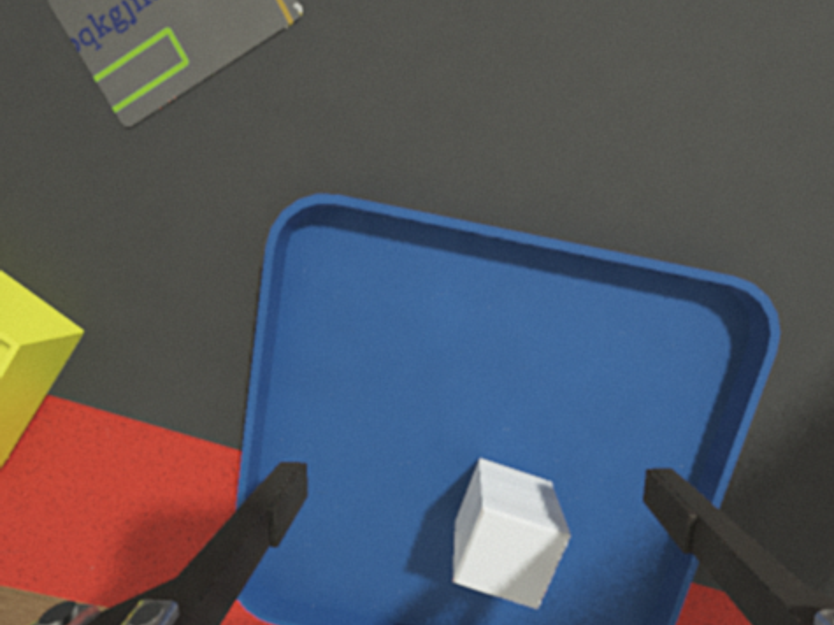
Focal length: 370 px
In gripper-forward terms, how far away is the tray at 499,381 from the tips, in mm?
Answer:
44 millimetres or so.
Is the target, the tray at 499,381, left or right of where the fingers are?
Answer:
Looks like right.
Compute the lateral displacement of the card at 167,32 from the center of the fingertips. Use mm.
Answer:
About 117 millimetres to the left, I think.
